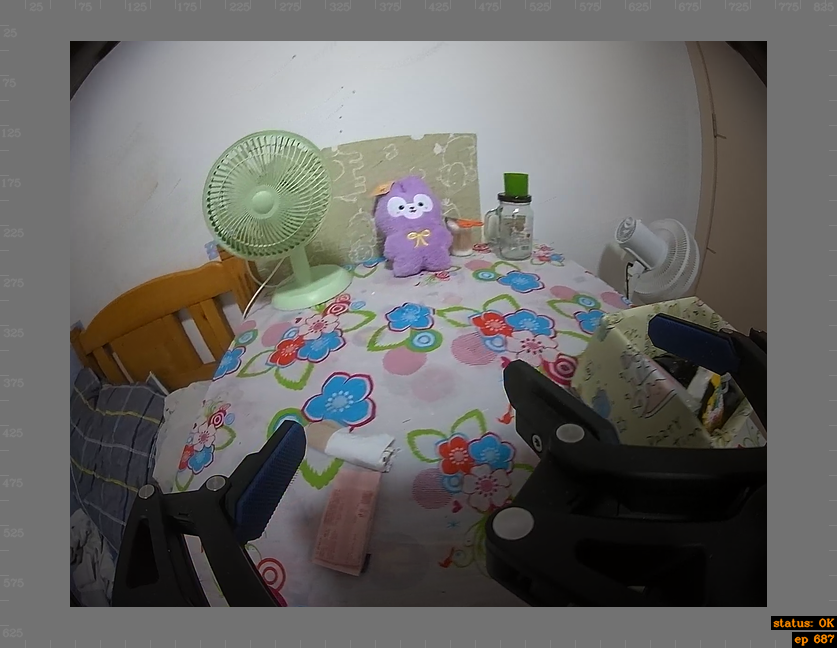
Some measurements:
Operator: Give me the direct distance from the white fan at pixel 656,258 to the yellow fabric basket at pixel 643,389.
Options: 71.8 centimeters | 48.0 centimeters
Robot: 71.8 centimeters
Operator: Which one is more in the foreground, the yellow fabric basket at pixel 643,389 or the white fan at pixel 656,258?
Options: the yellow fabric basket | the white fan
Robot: the yellow fabric basket
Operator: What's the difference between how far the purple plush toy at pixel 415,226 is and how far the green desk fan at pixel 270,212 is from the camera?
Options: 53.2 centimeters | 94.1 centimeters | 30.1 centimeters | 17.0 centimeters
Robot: 17.0 centimeters
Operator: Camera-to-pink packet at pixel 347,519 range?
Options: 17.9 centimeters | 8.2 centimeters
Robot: 17.9 centimeters
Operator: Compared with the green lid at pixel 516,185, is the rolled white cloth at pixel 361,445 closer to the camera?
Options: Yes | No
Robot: Yes
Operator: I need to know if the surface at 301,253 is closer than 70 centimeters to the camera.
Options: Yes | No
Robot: Yes
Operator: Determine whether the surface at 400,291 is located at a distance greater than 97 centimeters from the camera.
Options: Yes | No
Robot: No
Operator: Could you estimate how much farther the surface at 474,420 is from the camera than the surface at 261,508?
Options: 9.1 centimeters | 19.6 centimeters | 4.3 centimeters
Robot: 19.6 centimeters
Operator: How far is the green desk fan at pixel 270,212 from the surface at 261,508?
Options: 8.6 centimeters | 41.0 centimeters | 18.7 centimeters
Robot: 41.0 centimeters
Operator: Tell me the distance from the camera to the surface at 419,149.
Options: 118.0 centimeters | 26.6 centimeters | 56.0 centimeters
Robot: 56.0 centimeters
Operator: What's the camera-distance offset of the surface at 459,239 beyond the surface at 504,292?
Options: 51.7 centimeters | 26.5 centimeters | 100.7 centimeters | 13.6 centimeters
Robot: 13.6 centimeters
